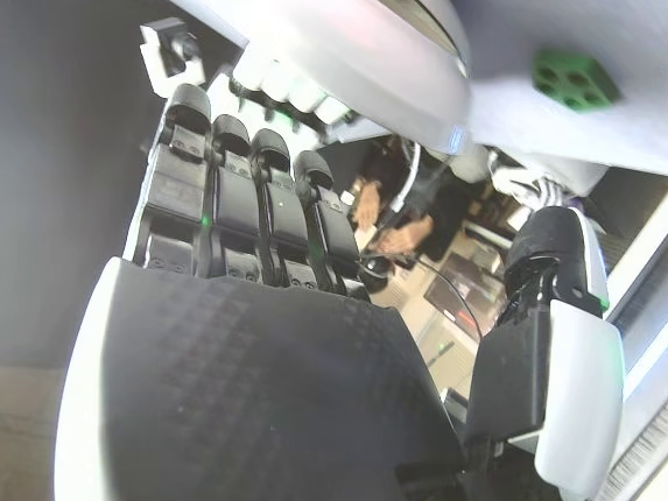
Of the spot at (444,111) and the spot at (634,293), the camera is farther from the spot at (634,293).
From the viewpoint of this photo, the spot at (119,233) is 101.9 centimetres away.
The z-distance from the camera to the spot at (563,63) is 22.0 centimetres.
